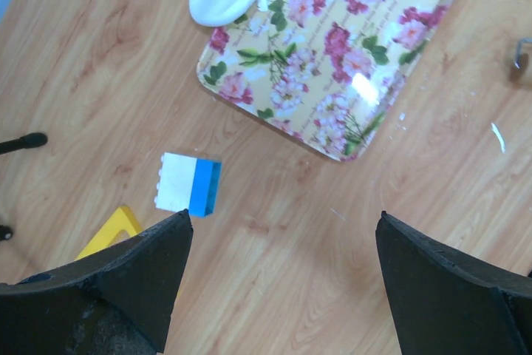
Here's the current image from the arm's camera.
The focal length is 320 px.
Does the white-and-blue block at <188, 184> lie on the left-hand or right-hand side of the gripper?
Left.
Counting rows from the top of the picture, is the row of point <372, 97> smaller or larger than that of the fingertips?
Smaller.
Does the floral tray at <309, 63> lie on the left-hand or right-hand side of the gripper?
Right.
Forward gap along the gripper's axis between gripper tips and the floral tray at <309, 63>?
25.1 centimetres.
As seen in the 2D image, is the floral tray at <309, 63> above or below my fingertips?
Above.
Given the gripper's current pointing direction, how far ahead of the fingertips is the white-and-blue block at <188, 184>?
13.9 centimetres.
